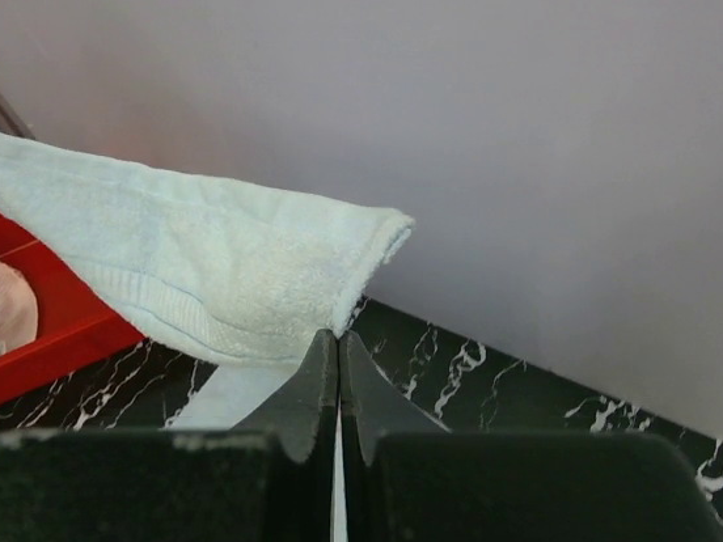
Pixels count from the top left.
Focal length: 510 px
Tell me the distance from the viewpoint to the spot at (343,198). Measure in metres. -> 0.472m.
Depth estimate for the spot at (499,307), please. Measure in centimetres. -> 46.8cm.
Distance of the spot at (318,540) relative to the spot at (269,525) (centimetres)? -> 2.6cm.
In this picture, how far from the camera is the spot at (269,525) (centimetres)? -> 3.9cm.
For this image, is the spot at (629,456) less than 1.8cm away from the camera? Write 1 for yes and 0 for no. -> 0
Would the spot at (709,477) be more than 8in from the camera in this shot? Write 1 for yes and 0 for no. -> 1
